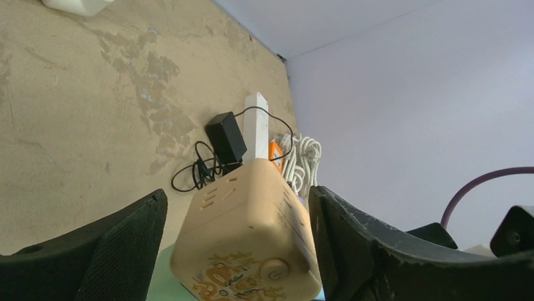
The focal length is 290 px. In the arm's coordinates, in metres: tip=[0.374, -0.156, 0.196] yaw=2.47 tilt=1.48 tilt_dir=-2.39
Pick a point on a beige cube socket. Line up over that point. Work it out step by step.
Beige cube socket: pixel (243, 258)
Spot straight below the gripper: (241, 190)
Gap right in the picture ~ -0.008 m
Gap up in the picture ~ -0.035 m
Picture right, in the arm's axes = (cos(yaw), sin(yaw)) = (cos(2.47), sin(2.47)) = (-0.783, 0.622)
Picture up, in the arm's axes = (-sin(yaw), cos(yaw)) = (-0.622, -0.783)
Move = gap right * picture right + gap up * picture up = -0.008 * (-0.783, 0.622) + (-0.035) * (-0.622, -0.783) = (0.028, 0.022) m
Target = tip + move = (0.374, -0.156) + (0.028, 0.022) = (0.402, -0.134) m
Distance to move = sqrt(0.028**2 + 0.022**2) = 0.036 m
Lined up before the move (within 0.02 m)? 0.036 >= 0.02, so no
